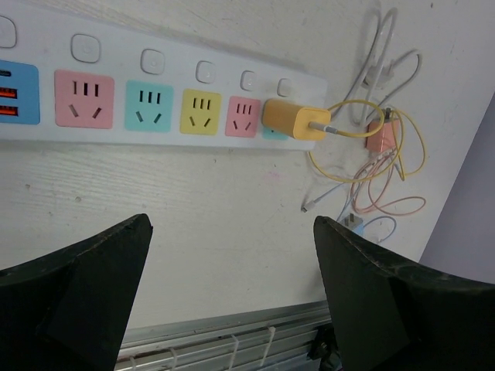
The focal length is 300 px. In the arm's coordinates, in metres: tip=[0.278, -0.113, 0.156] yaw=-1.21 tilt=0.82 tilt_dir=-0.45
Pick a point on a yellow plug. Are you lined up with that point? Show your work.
Yellow plug: pixel (288, 117)
Going straight down, the gripper lands at: (134, 161)
Gap right in the image ≈ 0.107 m
Gap up in the image ≈ 0.034 m
Image right, in the arm's axes = (cos(yaw), sin(yaw)) = (cos(-1.21), sin(-1.21)) = (0.353, -0.936)
Image up, in the arm's axes = (-sin(yaw), cos(yaw)) = (0.936, 0.353)
Move = gap right × image right + gap up × image up = 0.107 × (0.353, -0.936) + 0.034 × (0.936, 0.353) = (0.070, -0.088) m
New position = tip + move = (0.278, -0.113) + (0.070, -0.088) = (0.348, -0.201) m
Distance to move = √(0.070² + (-0.088)²) = 0.112 m
Lined up (within 0.02 m)? 0.112 ≥ 0.02, so no
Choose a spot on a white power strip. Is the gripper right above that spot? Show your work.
White power strip: pixel (98, 83)
Going straight down, the gripper lands at: (134, 161)
Gap right in the image ≈ -0.026 m
Gap up in the image ≈ 0.063 m
Image right, in the arm's axes = (cos(yaw), sin(yaw)) = (cos(-1.21), sin(-1.21)) = (0.353, -0.936)
Image up, in the arm's axes = (-sin(yaw), cos(yaw)) = (0.936, 0.353)
Move = gap right × image right + gap up × image up = -0.026 × (0.353, -0.936) + 0.063 × (0.936, 0.353) = (0.050, 0.047) m
New position = tip + move = (0.278, -0.113) + (0.050, 0.047) = (0.328, -0.066) m
Distance to move = √(0.050² + 0.047²) = 0.069 m
Lined up (within 0.02 m)? 0.069 ≥ 0.02, so no
